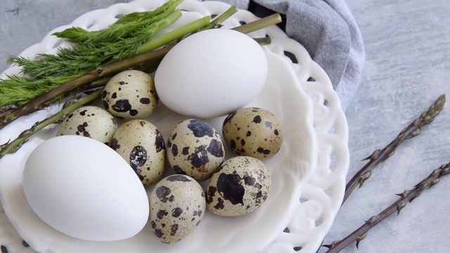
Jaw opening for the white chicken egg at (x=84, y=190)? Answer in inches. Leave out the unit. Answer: 1.6
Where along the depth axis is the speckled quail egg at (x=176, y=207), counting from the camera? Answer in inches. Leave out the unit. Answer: 14.5
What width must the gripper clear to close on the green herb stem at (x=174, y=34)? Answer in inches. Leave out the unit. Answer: 0.2
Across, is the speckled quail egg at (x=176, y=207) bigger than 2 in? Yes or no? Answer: No
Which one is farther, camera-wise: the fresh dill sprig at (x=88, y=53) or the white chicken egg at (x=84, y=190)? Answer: fresh dill sprig
